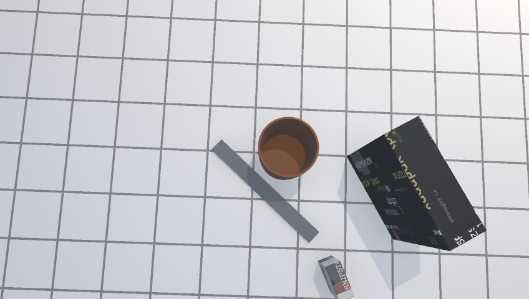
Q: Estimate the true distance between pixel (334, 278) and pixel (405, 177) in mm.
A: 135 millimeters
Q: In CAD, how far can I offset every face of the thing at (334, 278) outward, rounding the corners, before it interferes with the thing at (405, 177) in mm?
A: 72 millimeters
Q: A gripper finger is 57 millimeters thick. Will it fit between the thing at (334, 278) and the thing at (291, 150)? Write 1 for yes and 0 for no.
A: 1
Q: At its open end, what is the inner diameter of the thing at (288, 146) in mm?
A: 57 millimeters
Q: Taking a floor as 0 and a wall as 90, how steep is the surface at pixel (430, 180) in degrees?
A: 0°
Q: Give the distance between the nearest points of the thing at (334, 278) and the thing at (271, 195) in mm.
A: 22 millimeters
